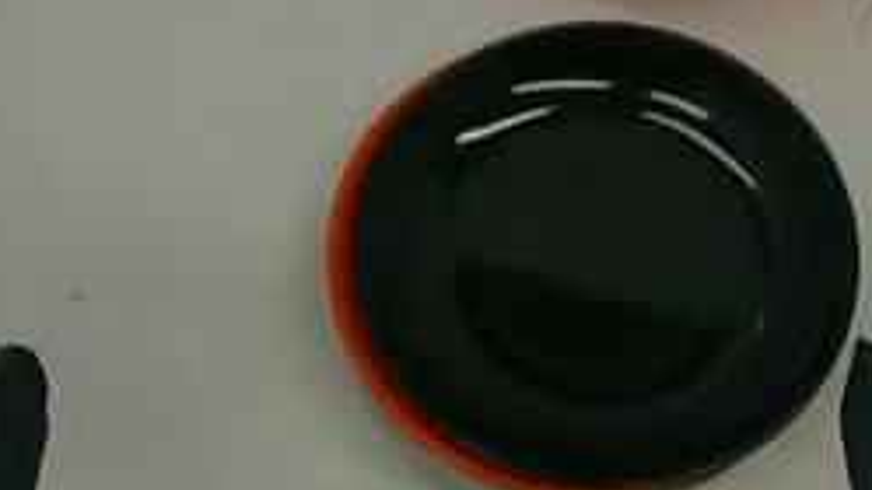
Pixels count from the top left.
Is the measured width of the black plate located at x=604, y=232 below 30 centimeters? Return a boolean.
true
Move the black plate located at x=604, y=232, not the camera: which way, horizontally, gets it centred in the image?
left
